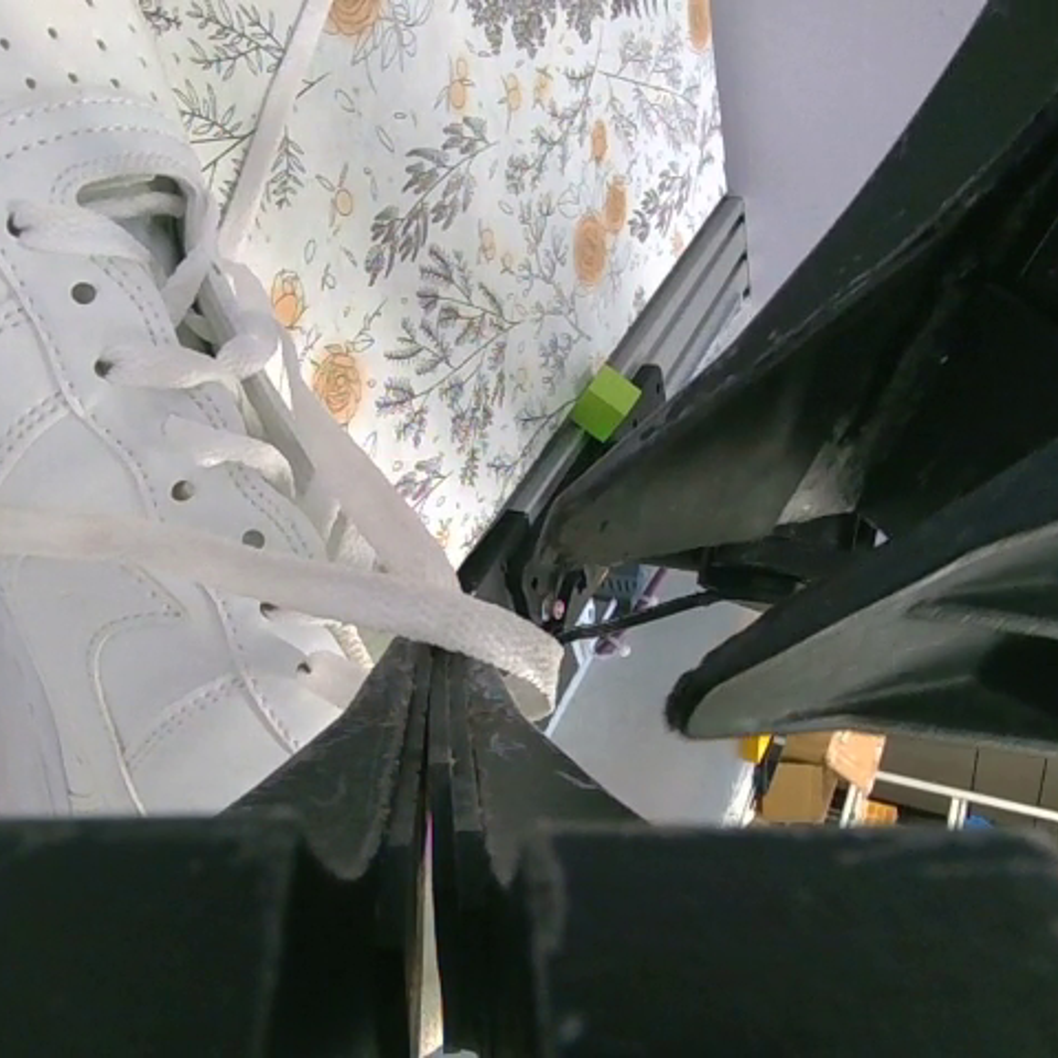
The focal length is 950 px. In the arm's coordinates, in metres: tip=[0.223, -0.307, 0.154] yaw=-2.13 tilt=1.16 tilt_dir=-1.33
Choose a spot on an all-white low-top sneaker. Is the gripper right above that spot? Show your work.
All-white low-top sneaker: pixel (7, 314)
Going straight down, the gripper lands at: (442, 658)
Offset right in the image ≈ -0.020 m
Offset up in the image ≈ 0.055 m
Image right, in the arm's axes = (cos(yaw), sin(yaw)) = (cos(-2.13), sin(-2.13)) = (-0.531, -0.848)
Image up, in the arm's axes = (-sin(yaw), cos(yaw)) = (0.848, -0.531)
Move = offset right · image right + offset up · image up = -0.020 · (-0.531, -0.848) + 0.055 · (0.848, -0.531) = (0.057, -0.012) m
Goal = tip + move = (0.223, -0.307) + (0.057, -0.012) = (0.280, -0.319) m
Distance to move = √(0.057² + (-0.012)²) = 0.058 m
Lined up (within 0.02 m)? 0.058 ≥ 0.02, so no
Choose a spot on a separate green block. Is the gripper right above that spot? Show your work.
Separate green block: pixel (611, 395)
Going straight down, the gripper lands at: (442, 658)
Offset right in the image ≈ 0.363 m
Offset up in the image ≈ 0.038 m
Image right, in the arm's axes = (cos(yaw), sin(yaw)) = (cos(-2.13), sin(-2.13)) = (-0.531, -0.848)
Image up, in the arm's axes = (-sin(yaw), cos(yaw)) = (0.848, -0.531)
Move = offset right · image right + offset up · image up = 0.363 · (-0.531, -0.848) + 0.038 · (0.848, -0.531) = (-0.161, -0.328) m
Goal = tip + move = (0.223, -0.307) + (-0.161, -0.328) = (0.062, -0.635) m
Distance to move = √((-0.161)² + (-0.328)²) = 0.365 m
Lined up (within 0.02 m)? 0.365 ≥ 0.02, so no
